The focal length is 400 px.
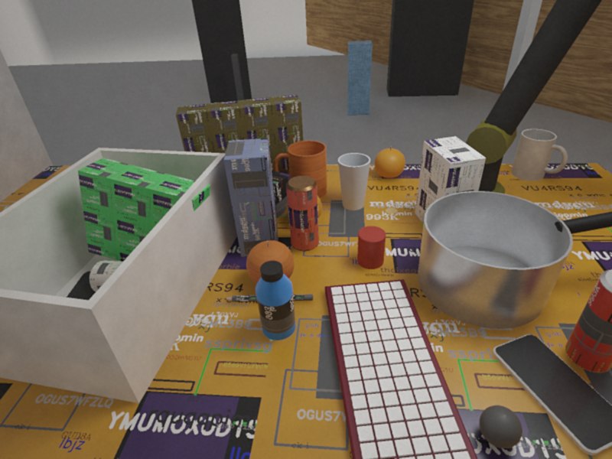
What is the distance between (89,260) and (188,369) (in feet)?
1.135

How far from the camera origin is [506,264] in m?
0.682

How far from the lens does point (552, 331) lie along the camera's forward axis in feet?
1.859

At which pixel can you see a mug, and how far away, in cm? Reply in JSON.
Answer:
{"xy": [307, 163], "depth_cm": 84.5}

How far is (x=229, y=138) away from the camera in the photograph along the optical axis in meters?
0.890

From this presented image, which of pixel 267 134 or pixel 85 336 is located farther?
pixel 267 134

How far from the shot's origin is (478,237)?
2.341 feet

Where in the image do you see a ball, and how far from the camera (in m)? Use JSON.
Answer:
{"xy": [500, 427], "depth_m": 0.421}

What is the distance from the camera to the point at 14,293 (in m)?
0.435

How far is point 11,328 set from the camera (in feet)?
1.528

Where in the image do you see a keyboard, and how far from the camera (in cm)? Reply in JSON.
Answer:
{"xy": [392, 376], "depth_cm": 50.4}

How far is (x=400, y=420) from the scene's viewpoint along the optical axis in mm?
456

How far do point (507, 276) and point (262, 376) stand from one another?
0.346m

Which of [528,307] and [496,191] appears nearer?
[528,307]

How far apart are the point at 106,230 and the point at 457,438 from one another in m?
0.591

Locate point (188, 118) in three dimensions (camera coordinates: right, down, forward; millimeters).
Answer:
(-250, -235, 850)

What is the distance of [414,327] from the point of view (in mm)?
568

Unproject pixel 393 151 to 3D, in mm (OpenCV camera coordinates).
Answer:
(204, -182, 929)

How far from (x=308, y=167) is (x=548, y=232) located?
45.7 cm

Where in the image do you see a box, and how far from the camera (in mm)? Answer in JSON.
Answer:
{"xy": [251, 192], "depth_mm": 663}

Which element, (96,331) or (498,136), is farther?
(498,136)
